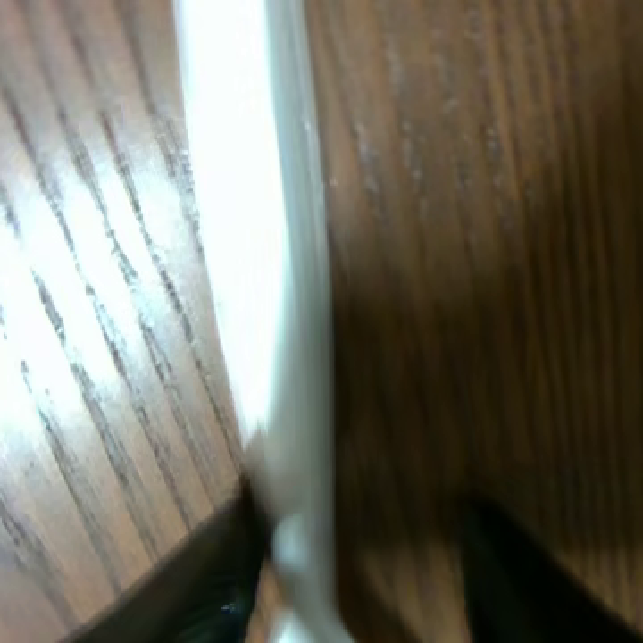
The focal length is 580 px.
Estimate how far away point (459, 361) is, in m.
0.085
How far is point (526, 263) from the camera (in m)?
0.079
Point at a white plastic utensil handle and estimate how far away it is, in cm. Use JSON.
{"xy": [245, 54], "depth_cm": 6.9}
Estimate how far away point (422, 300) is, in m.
0.081
